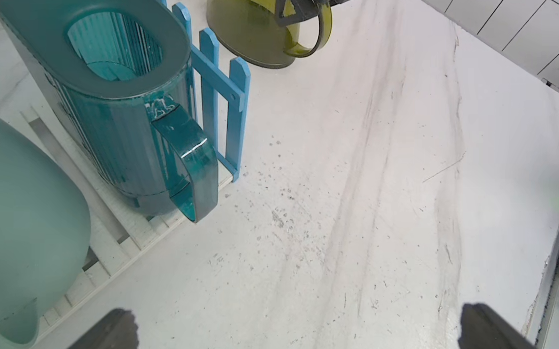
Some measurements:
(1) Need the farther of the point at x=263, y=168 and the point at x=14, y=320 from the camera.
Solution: the point at x=263, y=168
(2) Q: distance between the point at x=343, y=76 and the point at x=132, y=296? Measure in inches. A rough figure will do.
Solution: 15 inches
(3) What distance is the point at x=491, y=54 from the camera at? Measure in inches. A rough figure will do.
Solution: 24 inches
